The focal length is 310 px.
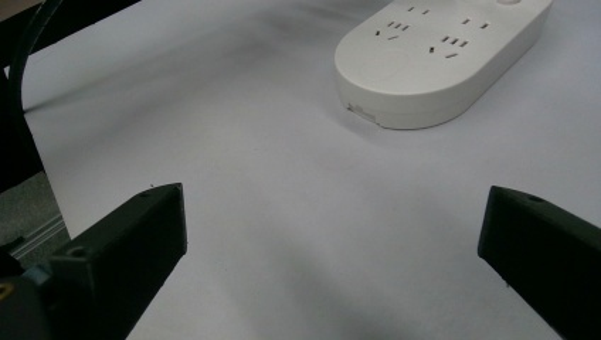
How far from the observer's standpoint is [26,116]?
329mm

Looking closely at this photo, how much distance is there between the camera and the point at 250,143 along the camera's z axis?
0.227m

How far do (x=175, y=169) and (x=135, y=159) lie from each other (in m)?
0.044

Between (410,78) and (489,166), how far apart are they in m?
0.068

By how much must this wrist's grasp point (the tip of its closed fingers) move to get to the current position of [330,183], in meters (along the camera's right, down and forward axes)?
(0.010, 0.002, 0.078)

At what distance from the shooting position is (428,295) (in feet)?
0.459

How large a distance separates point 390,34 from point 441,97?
68mm

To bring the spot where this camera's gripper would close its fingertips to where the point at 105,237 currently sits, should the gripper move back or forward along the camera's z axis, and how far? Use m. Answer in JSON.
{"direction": "back", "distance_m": 0.048}

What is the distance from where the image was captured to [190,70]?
313 millimetres

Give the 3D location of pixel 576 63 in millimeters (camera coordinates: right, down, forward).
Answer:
(184, -71, 204)

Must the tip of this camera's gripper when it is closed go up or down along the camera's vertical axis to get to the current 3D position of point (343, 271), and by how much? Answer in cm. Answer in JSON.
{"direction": "down", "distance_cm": 4.5}

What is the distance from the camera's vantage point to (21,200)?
1.157 meters

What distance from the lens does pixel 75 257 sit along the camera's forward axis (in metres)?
0.058

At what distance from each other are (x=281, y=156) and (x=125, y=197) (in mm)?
117

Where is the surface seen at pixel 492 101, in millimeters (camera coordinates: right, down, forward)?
(126, -45, 200)

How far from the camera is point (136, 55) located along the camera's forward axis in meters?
0.363

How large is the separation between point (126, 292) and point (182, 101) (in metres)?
0.243

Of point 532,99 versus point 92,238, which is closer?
point 92,238

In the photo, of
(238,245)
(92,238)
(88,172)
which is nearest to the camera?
(92,238)

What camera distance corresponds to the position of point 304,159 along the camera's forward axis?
207 mm

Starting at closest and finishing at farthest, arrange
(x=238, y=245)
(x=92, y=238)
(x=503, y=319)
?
1. (x=92, y=238)
2. (x=503, y=319)
3. (x=238, y=245)

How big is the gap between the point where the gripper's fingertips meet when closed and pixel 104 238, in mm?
70

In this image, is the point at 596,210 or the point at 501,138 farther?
the point at 501,138

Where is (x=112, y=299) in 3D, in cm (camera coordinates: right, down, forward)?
(-3.8, 2.7, 6.2)

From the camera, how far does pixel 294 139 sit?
220 mm

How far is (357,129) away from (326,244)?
0.086m

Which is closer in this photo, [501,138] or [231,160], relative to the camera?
[501,138]
